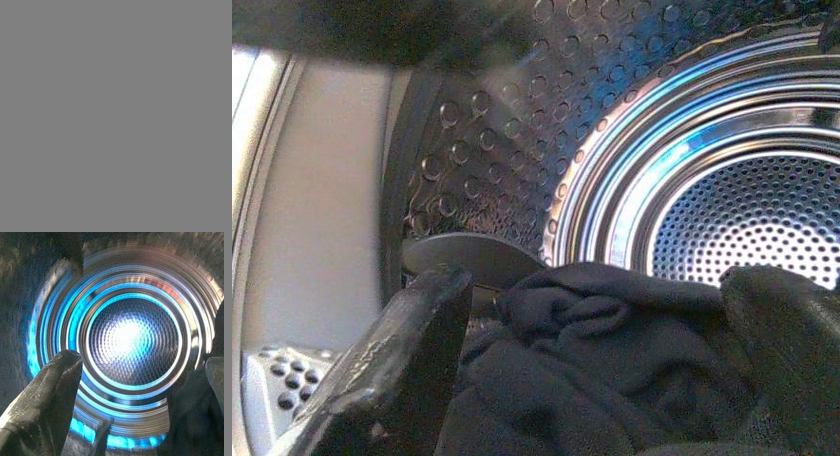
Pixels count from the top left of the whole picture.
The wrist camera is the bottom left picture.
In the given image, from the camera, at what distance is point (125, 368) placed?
0.622m

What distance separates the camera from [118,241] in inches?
21.30

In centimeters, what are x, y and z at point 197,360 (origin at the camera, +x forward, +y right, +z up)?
(54.6, 25.6, -4.8)

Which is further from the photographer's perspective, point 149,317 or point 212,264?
point 149,317

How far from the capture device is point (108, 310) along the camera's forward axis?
62.1 cm

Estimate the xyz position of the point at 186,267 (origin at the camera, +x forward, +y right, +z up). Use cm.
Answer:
(54.3, 22.3, 22.9)

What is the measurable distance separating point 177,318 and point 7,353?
0.467m

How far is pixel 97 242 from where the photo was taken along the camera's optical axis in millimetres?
528

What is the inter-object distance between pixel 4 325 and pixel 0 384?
13.1cm

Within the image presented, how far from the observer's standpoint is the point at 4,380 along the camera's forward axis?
0.358m

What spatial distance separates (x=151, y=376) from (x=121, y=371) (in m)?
0.101

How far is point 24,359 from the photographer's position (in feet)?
1.594

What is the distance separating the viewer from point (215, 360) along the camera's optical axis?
8.9 centimetres

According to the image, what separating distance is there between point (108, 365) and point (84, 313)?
188 mm

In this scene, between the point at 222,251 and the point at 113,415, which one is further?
the point at 113,415

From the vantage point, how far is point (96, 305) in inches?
24.54
